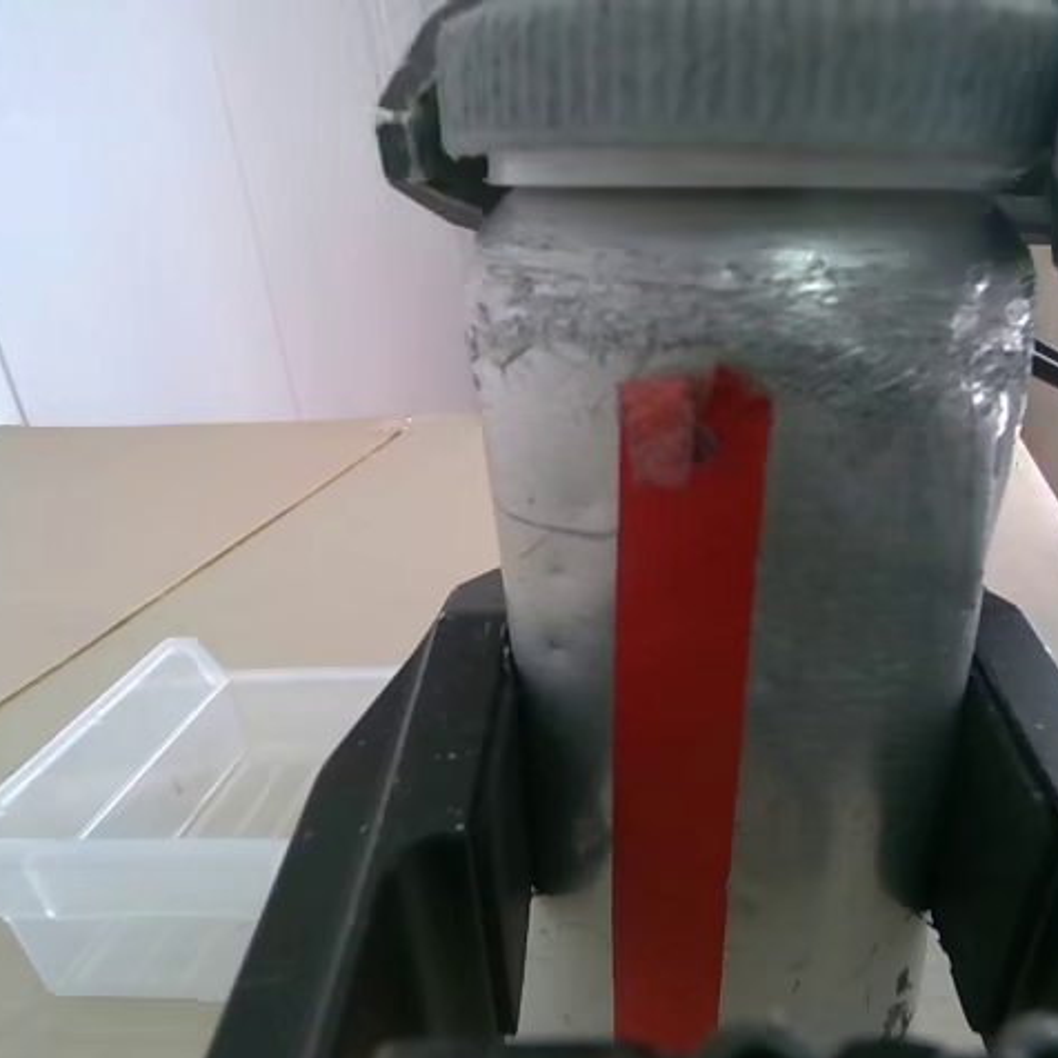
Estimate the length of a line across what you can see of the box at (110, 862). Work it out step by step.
Real size ≈ 9.9 cm
Edges: (47, 987), (215, 661)
Size in the image = √((215 - 47)² + (987 - 661)²) = 367 px
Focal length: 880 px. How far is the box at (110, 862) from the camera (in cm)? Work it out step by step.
Depth = focal length · real size / size in the image = 880 · 9.9 / 367 = 23.7 cm
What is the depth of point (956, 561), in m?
0.062
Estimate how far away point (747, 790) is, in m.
0.066
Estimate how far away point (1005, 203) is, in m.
0.060
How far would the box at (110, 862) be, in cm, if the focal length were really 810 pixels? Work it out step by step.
Depth = focal length · real size / size in the image = 810 · 9.9 / 367 = 21.9 cm
